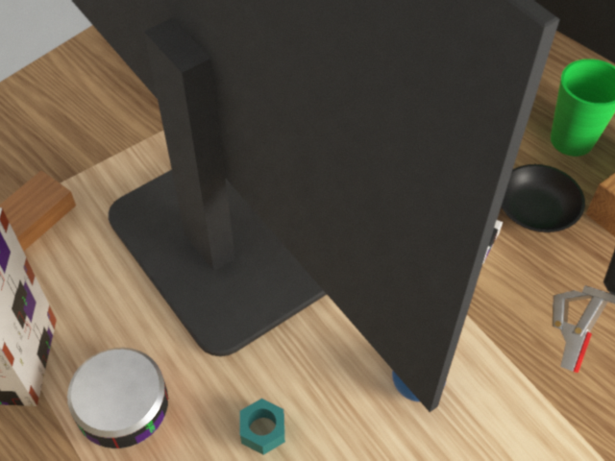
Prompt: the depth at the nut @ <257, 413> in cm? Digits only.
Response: 75.3

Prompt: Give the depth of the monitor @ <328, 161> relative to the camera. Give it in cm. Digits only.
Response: 55.1

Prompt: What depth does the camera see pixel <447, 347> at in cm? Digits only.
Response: 54.2

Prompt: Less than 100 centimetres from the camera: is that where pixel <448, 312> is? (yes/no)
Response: Yes

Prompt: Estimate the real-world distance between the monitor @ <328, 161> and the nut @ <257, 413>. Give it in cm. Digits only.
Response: 29.3

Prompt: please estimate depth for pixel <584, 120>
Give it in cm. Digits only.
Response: 88.3

